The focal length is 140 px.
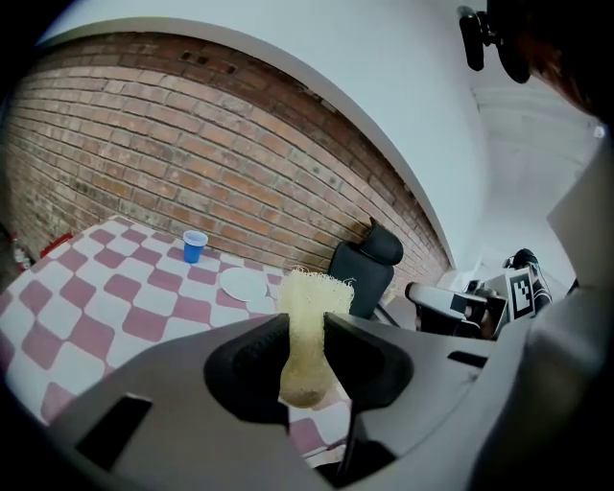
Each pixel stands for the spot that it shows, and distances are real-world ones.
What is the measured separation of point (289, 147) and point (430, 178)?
2.471ft

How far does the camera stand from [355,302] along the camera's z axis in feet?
2.309

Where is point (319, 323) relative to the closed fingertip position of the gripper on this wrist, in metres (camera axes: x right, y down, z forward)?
(0.002, 0.009, -0.005)

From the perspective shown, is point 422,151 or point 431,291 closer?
point 431,291

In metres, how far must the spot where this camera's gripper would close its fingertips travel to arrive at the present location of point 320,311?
0.003

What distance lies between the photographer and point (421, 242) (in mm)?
1080

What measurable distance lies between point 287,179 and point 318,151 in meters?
0.166

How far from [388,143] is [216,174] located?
65.2 cm

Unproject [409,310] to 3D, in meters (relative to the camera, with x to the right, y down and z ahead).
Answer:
(0.896, 0.581, 1.057)

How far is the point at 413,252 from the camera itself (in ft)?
3.594

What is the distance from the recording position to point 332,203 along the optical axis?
62.8 cm

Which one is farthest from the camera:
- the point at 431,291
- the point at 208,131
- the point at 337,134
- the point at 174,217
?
the point at 337,134

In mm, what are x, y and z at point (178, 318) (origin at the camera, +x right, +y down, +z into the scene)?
(-274, 161, 231)

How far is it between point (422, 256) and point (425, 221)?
414 mm

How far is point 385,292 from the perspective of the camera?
93.8cm

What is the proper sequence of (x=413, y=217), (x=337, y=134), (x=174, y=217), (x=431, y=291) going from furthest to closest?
(x=413, y=217), (x=337, y=134), (x=174, y=217), (x=431, y=291)

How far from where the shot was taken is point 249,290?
1.429 ft

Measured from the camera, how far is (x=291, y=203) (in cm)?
56.4

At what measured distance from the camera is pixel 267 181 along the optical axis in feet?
1.632

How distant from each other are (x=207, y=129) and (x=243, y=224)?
0.364 metres

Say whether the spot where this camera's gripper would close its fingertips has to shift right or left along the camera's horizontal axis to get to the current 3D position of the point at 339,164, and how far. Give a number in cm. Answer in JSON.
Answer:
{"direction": "right", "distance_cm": 12.9}

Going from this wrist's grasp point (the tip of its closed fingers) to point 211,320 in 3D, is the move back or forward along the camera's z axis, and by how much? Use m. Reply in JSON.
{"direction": "forward", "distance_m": 0.168}

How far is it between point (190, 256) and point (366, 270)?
73.5 cm

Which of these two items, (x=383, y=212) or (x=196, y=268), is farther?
(x=383, y=212)

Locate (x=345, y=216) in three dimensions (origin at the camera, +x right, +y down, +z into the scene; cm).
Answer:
(18.8, -13.5, 68.2)

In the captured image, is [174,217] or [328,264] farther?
[328,264]

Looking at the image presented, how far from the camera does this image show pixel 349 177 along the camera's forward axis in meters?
0.605
